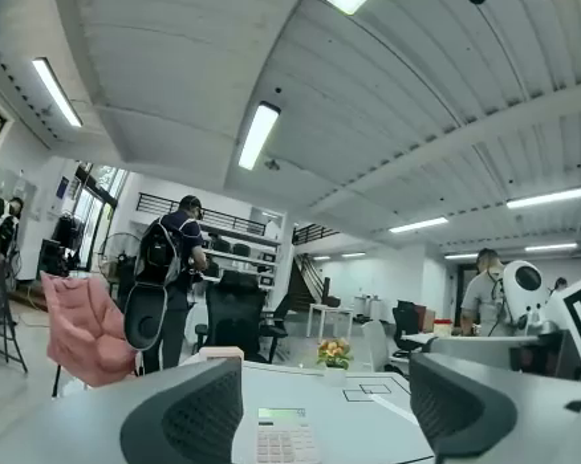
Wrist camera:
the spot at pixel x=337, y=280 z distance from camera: 205.4 inches
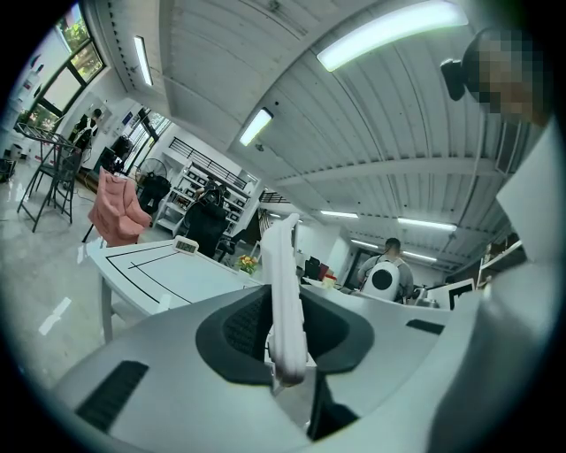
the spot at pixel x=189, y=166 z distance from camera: 112.4 inches
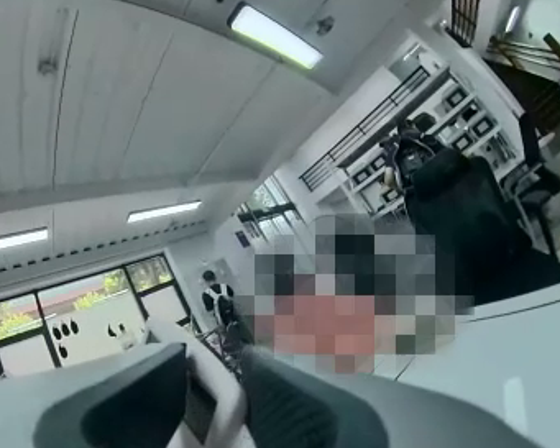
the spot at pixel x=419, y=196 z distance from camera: 55.4 inches
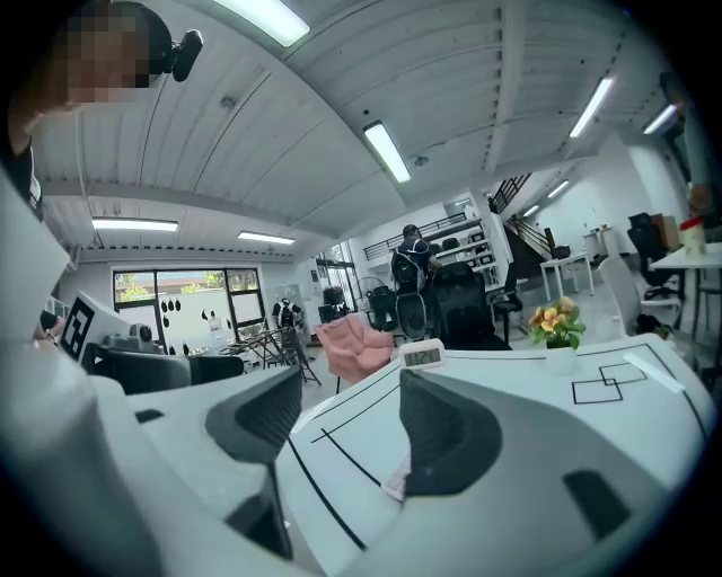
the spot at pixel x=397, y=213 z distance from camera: 139.0 inches
